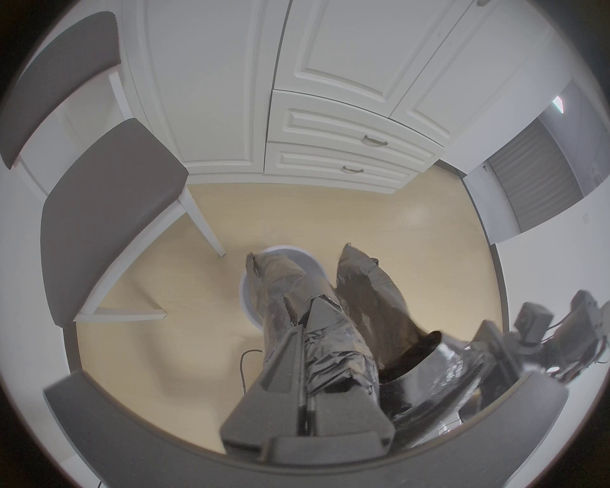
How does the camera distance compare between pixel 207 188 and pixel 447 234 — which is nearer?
pixel 207 188

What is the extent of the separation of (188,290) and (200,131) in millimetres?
564

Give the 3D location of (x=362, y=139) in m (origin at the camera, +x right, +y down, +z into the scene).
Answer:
(0.217, -0.398, 0.539)

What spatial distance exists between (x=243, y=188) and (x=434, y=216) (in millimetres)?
1331

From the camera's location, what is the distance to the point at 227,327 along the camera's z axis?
525 mm

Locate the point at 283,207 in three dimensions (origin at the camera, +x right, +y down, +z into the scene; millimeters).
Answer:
(-99, -170, 742)

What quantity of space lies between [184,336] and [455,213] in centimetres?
211.1

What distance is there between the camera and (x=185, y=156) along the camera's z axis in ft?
1.626

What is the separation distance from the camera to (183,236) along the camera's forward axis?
1.915ft

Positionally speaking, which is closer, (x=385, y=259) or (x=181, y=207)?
(x=181, y=207)

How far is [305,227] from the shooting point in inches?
28.99

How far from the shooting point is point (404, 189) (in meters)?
1.046

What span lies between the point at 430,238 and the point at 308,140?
1002 mm

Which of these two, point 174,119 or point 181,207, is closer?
point 181,207

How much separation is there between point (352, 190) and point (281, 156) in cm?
46.7

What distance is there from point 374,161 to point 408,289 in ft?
2.192

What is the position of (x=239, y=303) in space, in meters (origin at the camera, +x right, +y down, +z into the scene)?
(-0.243, 0.217, 0.564)

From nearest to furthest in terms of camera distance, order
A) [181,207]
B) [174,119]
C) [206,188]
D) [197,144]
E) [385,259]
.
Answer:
[181,207] < [174,119] < [197,144] < [206,188] < [385,259]

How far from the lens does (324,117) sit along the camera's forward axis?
44.7 cm

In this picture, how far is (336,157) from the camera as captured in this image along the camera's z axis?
2.085 ft

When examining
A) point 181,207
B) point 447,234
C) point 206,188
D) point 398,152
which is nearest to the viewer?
point 181,207

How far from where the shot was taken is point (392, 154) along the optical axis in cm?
60.9

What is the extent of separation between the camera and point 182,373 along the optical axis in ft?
1.371
